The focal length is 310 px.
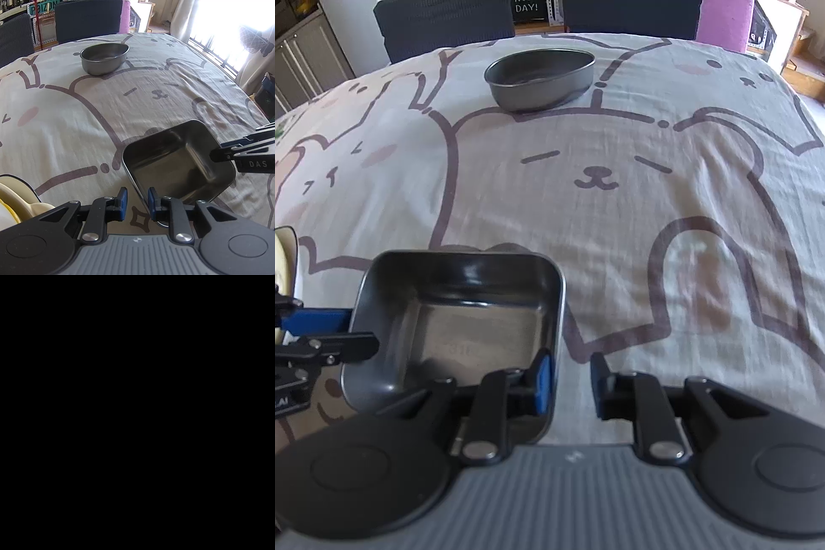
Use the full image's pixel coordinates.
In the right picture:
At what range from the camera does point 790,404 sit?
15.9cm

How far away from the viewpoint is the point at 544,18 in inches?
56.90

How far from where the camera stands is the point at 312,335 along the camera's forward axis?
0.133 m

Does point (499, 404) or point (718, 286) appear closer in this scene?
point (499, 404)

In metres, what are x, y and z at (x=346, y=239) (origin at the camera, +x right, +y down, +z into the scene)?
(-0.204, -0.037, 0.265)

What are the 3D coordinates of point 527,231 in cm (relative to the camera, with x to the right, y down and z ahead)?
(-1.8, -3.3, 24.1)

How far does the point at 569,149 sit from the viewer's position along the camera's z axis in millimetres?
274

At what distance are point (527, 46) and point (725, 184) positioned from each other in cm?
35.6

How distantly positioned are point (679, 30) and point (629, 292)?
88.3 centimetres

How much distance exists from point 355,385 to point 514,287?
0.378ft

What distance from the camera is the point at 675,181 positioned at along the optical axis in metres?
0.246

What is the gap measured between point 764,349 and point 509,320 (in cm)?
17.7

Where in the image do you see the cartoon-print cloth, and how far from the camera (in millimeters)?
(658, 212), 235 millimeters

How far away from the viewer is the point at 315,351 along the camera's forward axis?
129mm

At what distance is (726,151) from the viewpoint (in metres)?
0.258

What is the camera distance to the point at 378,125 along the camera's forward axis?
1.125ft

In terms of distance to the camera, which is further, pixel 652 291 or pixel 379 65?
pixel 379 65

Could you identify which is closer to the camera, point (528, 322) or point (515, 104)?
point (528, 322)
